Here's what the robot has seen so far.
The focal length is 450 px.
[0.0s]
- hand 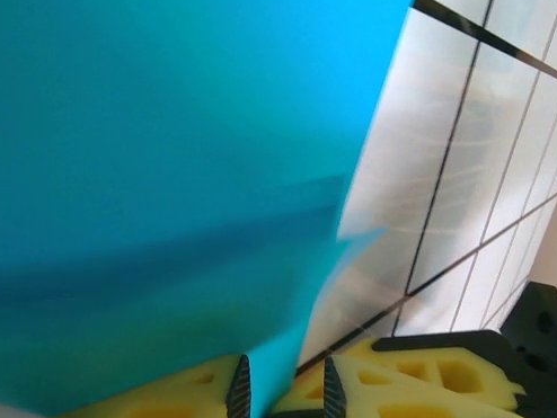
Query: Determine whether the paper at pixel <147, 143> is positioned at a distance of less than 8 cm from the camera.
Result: yes
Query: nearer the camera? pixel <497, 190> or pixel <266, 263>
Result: Pixel <266, 263> is nearer the lens.
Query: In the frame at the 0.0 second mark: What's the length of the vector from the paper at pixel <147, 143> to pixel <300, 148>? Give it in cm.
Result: 3.6 cm or so.
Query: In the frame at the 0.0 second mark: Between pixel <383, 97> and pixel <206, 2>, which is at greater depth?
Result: Pixel <383, 97>, I'd say.
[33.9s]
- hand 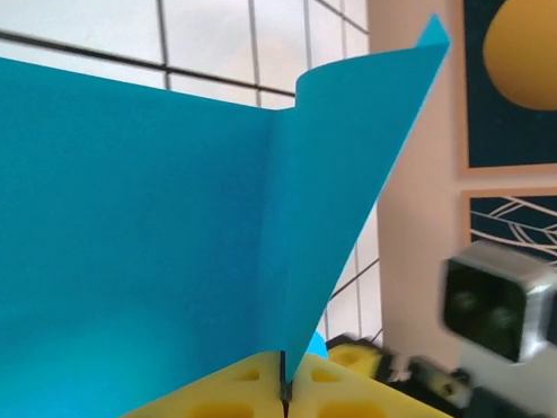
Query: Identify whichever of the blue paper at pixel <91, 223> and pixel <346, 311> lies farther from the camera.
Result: My answer is pixel <346, 311>.
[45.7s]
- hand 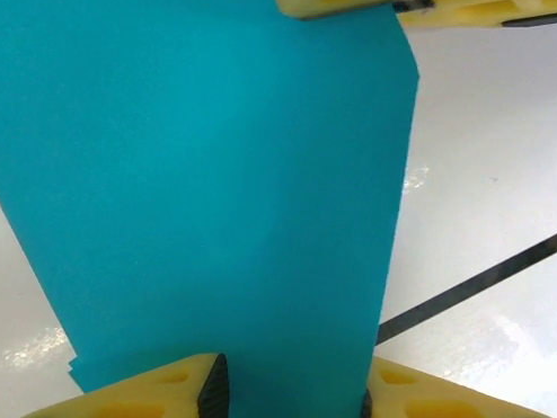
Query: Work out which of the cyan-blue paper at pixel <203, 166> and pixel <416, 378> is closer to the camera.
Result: Going with pixel <416, 378>.
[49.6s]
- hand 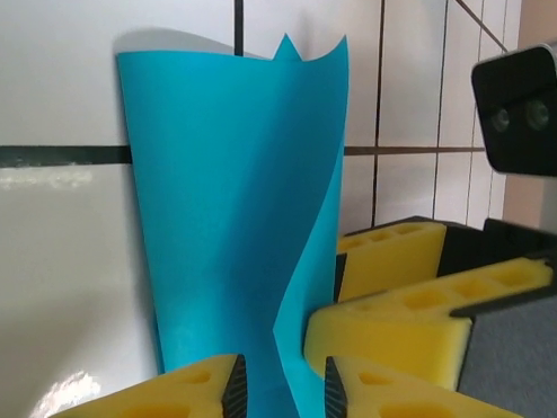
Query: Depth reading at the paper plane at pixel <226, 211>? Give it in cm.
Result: It's about 12.0 cm away.
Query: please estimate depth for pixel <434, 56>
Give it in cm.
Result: The camera is 26.9 cm from pixel <434, 56>.
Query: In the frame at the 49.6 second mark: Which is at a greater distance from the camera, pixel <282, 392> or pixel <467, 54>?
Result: That's pixel <467, 54>.
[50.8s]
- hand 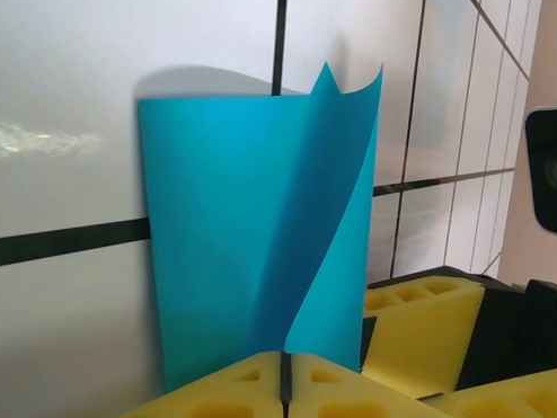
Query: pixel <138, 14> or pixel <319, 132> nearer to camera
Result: Pixel <138, 14> is closer.
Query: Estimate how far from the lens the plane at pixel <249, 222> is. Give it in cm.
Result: Roughly 9.1 cm.
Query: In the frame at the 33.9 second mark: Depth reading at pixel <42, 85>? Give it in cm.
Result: It's 16.1 cm away.
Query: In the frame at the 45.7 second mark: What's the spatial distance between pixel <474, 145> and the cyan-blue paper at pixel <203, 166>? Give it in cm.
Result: It comes to 6.5 cm.
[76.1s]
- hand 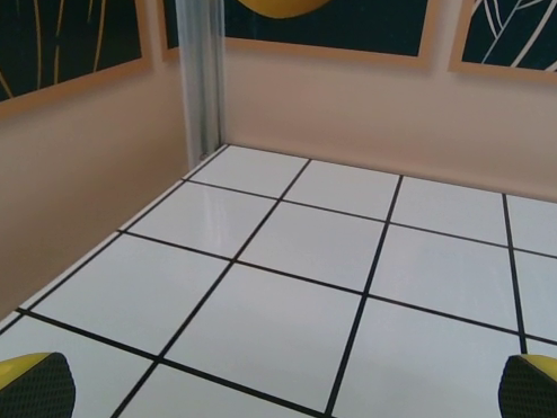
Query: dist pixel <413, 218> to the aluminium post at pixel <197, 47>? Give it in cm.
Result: I'd say 29.3 cm.
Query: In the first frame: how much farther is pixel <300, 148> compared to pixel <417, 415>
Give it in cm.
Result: The gap is 2.1 cm.
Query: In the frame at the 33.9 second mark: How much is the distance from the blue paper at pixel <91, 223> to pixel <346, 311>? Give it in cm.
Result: Best guess: 37.9 cm.
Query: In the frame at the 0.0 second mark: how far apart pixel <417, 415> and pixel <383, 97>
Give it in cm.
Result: Roughly 7.3 cm in a straight line.
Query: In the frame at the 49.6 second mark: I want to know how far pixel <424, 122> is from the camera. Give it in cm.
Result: 26.3 cm.
